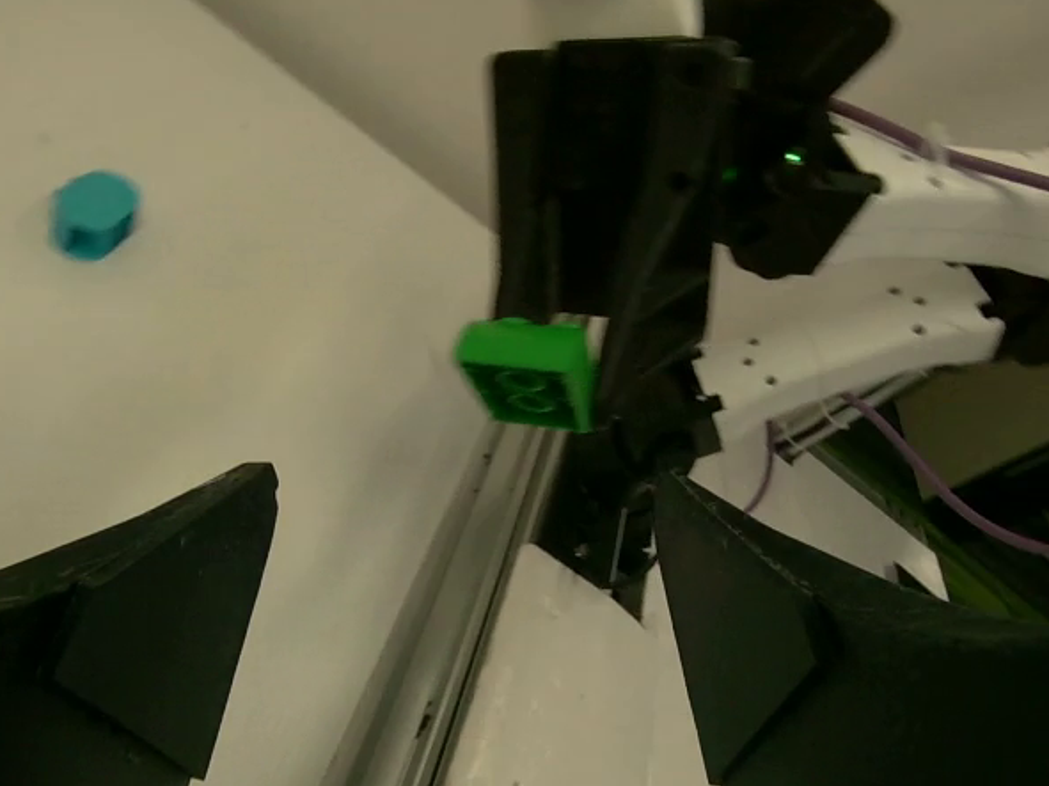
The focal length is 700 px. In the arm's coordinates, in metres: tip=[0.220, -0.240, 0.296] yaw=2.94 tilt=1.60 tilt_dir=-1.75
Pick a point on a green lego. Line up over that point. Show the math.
Green lego: pixel (528, 369)
Where the gripper would land: (150, 772)
Gap right in the picture ≈ 0.017 m
Gap up in the picture ≈ 0.041 m
Picture right, in the arm's axes = (cos(yaw), sin(yaw)) = (cos(2.94), sin(2.94)) = (-0.980, 0.200)
Picture up, in the arm's axes = (-sin(yaw), cos(yaw)) = (-0.200, -0.980)
Move = gap right × picture right + gap up × picture up = 0.017 × (-0.980, 0.200) + 0.041 × (-0.200, -0.980) = (-0.025, -0.037) m
New position = tip + move = (0.220, -0.240) + (-0.025, -0.037) = (0.195, -0.277) m
Distance to move = √((-0.025)² + (-0.037)²) = 0.045 m
Lined up before moving (within 0.02 m)? 0.045 ≥ 0.02, so no
